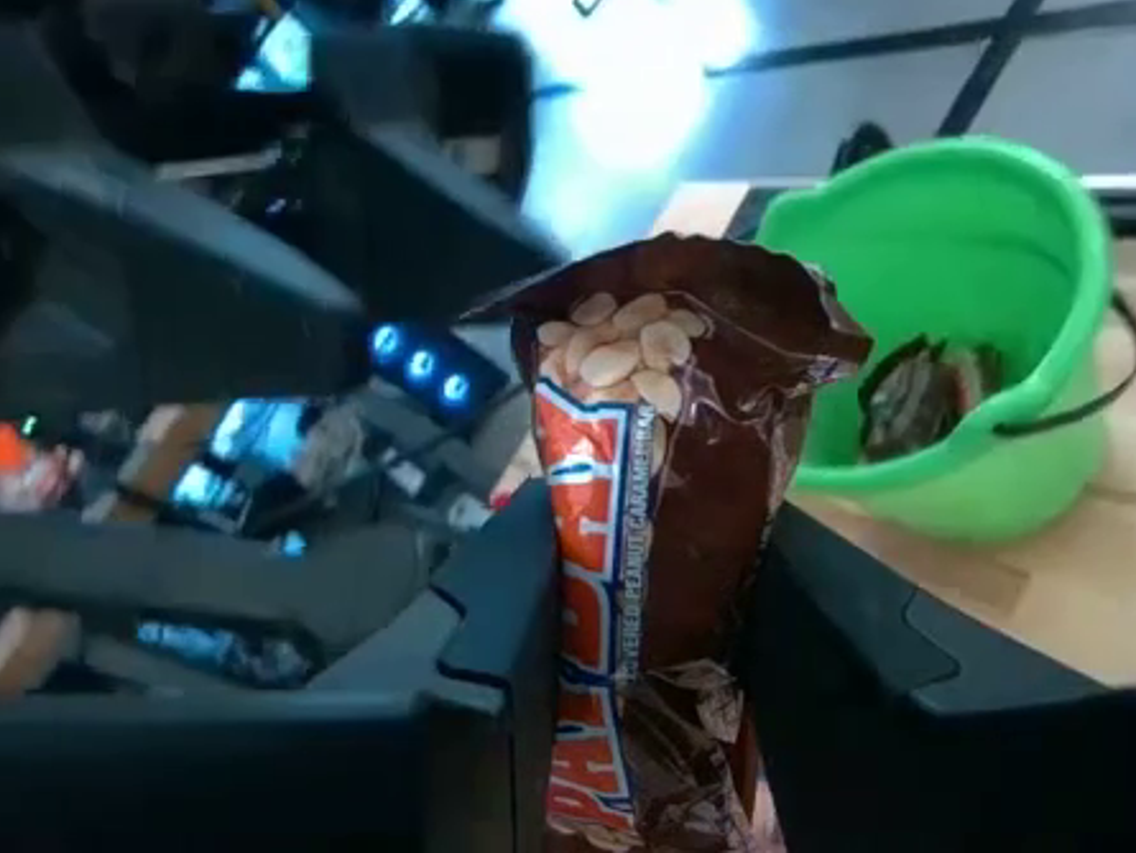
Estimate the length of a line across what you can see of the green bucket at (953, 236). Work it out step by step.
True size ~ 17.3 cm
Edge pixels: (930, 145), (987, 539)
Apparent size = sqrt((987 - 930)**2 + (539 - 145)**2) = 398 px
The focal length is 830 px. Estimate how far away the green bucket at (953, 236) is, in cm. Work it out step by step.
Distance from the camera = focal length * true size / apparent size = 830 * 17.3 / 398 = 36.1 cm
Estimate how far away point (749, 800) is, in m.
0.089
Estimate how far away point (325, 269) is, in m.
0.166
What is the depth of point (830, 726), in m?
0.071
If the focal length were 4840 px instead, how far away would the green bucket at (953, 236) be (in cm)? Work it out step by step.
Distance from the camera = focal length * true size / apparent size = 4840 * 17.3 / 398 = 210.4 cm
